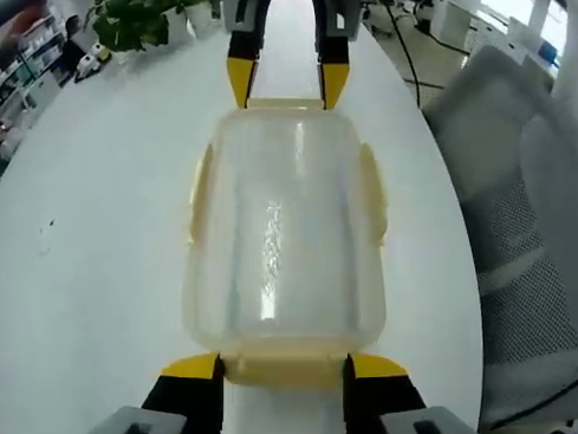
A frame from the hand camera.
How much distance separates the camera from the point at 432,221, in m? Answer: ~0.235 meters.
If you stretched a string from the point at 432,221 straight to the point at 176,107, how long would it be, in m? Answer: ~0.420 meters.
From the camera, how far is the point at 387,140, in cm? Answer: ~29.7 centimeters.
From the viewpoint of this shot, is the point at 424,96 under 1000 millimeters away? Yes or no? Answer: No.
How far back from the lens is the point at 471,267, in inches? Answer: ~8.1 inches.
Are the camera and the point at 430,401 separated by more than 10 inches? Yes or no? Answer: No.
